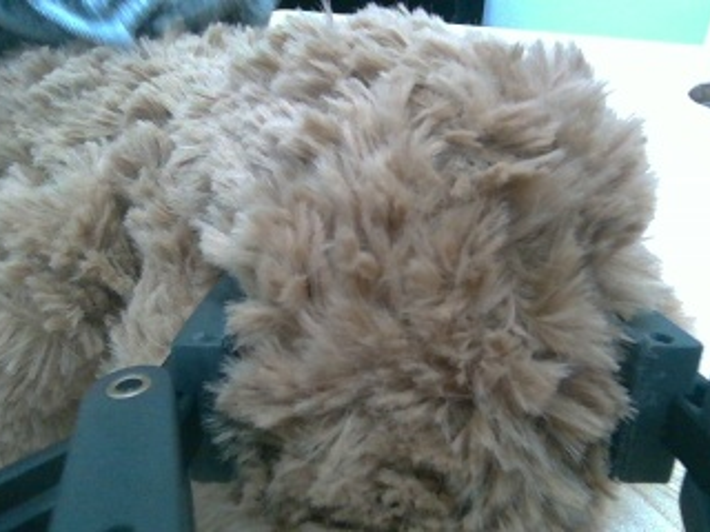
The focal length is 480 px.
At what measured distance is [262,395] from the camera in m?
0.074

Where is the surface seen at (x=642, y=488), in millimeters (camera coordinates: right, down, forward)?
(76, 59, 124)

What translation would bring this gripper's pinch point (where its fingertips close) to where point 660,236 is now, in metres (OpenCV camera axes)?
(0.125, -0.020, 0.100)

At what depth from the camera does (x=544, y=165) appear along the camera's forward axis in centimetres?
7.4

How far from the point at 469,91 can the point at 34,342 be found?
0.103 metres

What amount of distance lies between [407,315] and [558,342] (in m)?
0.023

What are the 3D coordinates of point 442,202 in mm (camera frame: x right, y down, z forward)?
(14, -10, 75)

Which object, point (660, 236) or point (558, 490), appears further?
point (660, 236)

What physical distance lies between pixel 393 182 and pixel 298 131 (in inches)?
0.75

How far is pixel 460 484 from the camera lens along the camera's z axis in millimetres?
70

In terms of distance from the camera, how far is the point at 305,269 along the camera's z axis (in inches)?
2.99

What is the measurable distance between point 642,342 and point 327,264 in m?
0.050

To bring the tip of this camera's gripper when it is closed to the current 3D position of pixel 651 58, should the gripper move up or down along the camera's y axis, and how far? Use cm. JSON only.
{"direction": "up", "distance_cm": 16.5}

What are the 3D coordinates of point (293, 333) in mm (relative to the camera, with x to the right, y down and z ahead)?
(-10, 11, 76)

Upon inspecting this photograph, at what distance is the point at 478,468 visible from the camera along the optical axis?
0.070 meters

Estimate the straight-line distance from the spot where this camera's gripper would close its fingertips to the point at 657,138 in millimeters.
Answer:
243

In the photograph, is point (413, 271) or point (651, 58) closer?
point (413, 271)

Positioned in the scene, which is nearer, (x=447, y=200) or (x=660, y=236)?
(x=447, y=200)

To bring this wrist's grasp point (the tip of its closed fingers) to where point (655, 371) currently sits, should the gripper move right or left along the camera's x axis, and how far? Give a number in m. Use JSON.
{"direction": "right", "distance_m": 0.033}

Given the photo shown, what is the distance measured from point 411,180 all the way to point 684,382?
0.170ft

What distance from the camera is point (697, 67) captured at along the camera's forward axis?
0.337m

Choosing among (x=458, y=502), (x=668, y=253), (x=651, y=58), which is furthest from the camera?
(x=651, y=58)

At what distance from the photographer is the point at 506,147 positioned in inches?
2.98

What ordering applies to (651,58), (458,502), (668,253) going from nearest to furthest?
(458,502)
(668,253)
(651,58)

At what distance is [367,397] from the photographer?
0.233ft

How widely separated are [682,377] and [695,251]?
164 mm

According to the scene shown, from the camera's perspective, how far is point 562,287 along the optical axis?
7.3 centimetres
